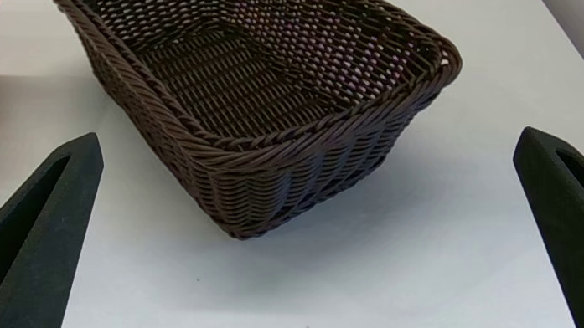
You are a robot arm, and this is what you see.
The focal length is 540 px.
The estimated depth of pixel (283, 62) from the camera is 46.4 cm.
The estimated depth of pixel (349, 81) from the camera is 41.2 cm.
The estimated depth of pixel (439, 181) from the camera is 38.3 cm.
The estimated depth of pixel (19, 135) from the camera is 40.3 cm.
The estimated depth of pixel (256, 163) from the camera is 26.6 cm.
